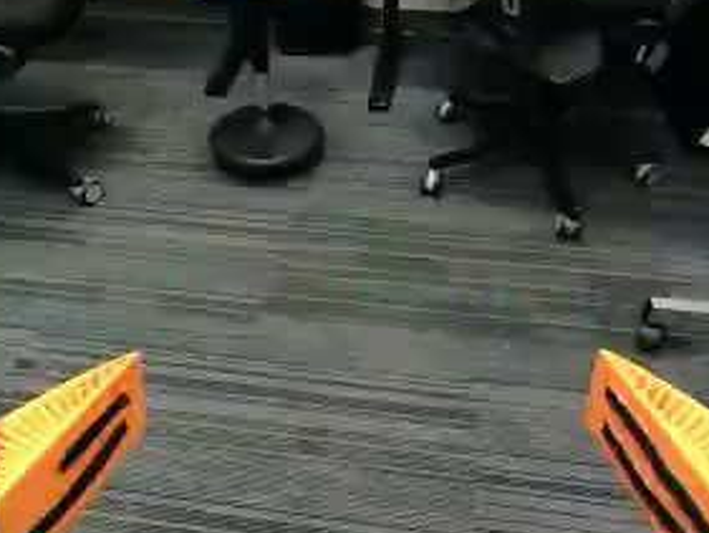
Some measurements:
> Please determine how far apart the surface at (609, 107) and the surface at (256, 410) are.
~1.53 meters
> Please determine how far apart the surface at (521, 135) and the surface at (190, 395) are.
~1.17 meters
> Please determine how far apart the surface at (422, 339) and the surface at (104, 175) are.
~1.01 meters
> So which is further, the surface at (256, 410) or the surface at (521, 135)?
the surface at (521, 135)
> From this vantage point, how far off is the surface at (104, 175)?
~1.65 meters
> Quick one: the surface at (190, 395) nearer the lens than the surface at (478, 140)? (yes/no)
yes
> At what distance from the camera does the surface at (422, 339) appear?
~1.27 meters
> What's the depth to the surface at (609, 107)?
~1.95 meters
